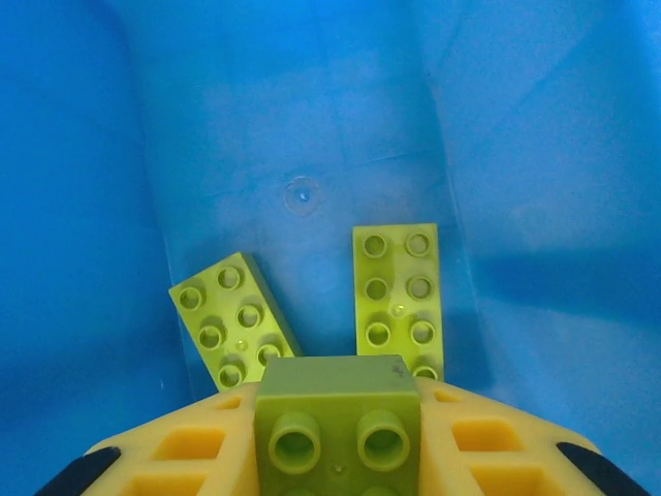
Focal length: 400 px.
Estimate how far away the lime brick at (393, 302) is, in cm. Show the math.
Real span ≈ 3.1 cm
Opposite edges: (355, 304), (440, 301)
Span in the image = √((440 − 355)² + (304 − 301)²) = 85 px
Depth = focal length × real span / span in the image = 400 × 3.1 / 85 = 14.6 cm
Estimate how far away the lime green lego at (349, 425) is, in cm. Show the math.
Real span ≈ 2.9 cm
Opposite edges: (254, 425), (419, 425)
Span in the image = 419 − 254 = 165 px
Depth = focal length × real span / span in the image = 400 × 2.9 / 165 = 7.0 cm
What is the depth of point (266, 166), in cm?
17.3
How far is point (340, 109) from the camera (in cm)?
17.3
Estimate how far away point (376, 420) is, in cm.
7.0
